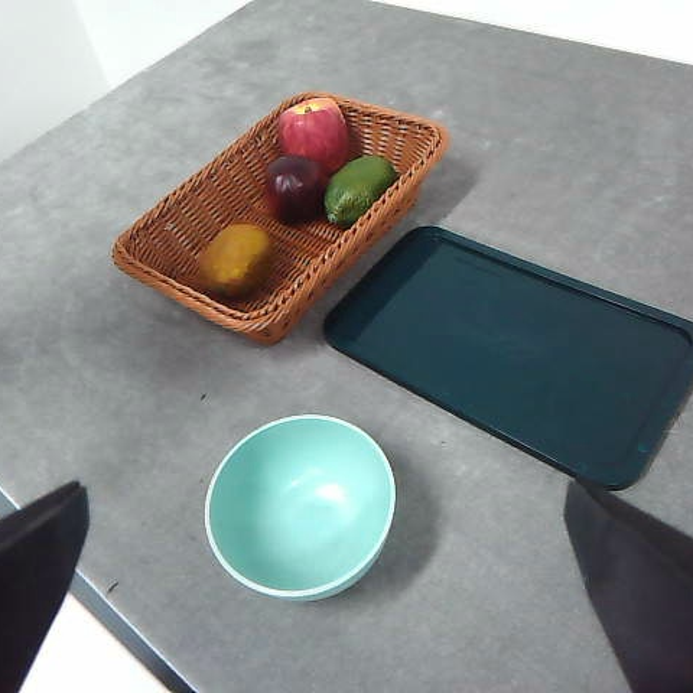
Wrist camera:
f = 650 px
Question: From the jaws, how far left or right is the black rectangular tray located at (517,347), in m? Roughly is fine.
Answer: Right: 0.15 m.

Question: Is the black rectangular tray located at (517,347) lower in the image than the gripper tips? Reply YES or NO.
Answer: NO.

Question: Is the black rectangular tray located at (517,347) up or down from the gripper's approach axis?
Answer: Down.

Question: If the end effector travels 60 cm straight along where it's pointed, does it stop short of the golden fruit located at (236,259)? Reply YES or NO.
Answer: NO.

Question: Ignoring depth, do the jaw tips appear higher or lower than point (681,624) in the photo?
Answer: Higher.

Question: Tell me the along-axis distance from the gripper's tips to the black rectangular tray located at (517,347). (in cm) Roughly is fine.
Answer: 37 cm.

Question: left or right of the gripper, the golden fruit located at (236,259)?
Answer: Left.

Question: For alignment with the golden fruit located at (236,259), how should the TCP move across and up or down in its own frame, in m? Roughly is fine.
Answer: Left: 0.08 m and down: 0.06 m.

